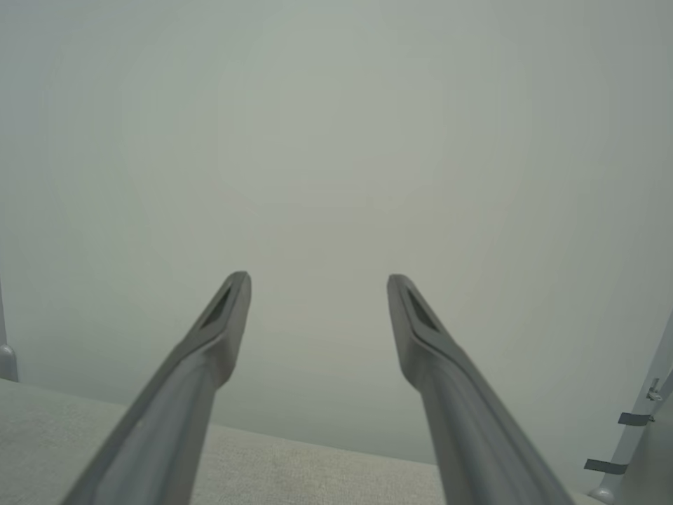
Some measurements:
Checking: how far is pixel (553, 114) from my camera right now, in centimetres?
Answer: The camera's distance to pixel (553, 114) comes out to 44.3 centimetres.
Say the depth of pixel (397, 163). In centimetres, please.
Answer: By my estimate, pixel (397, 163) is 47.3 centimetres from the camera.
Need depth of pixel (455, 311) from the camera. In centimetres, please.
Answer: The z-distance from the camera to pixel (455, 311) is 49.8 centimetres.
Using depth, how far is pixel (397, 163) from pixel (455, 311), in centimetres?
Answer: A string stretched from pixel (397, 163) to pixel (455, 311) would measure 21.9 centimetres.
